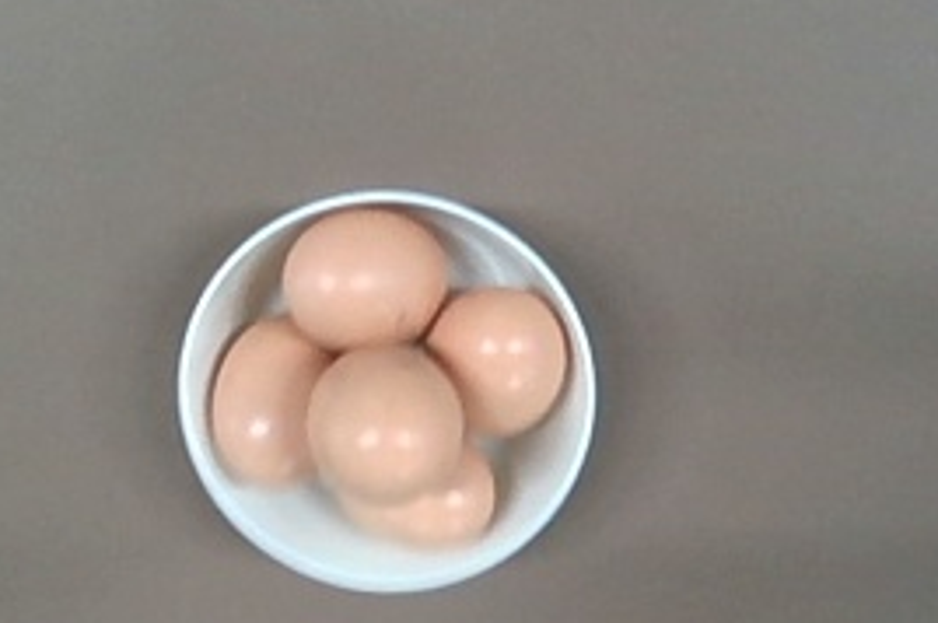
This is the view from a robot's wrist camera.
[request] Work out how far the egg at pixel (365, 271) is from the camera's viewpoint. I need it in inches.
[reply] 14.7 in
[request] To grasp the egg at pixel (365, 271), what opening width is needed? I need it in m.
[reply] 0.045 m
